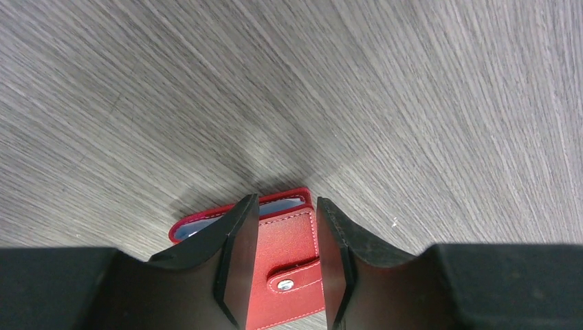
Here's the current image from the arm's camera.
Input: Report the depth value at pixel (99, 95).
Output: 11.6 centimeters
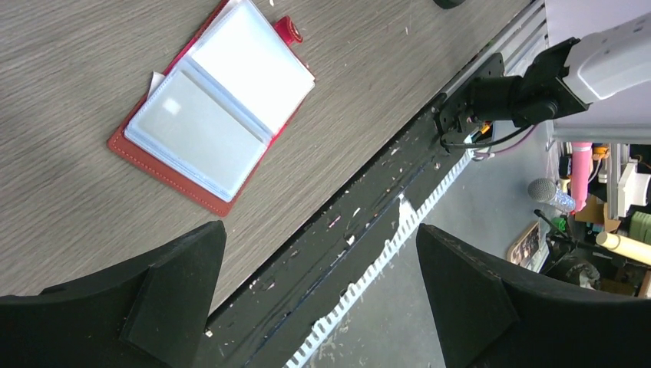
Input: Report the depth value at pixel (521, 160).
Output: 66.4 centimeters
